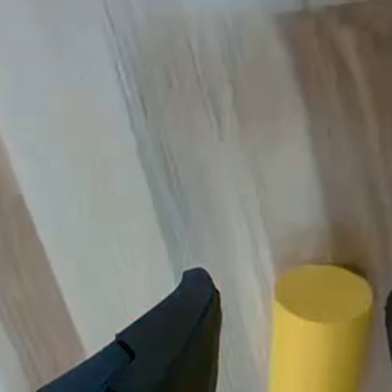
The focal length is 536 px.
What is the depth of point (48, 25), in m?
0.144
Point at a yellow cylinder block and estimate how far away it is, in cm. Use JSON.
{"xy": [317, 363], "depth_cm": 14.9}
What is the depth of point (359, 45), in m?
0.136
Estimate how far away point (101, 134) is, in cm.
15.8
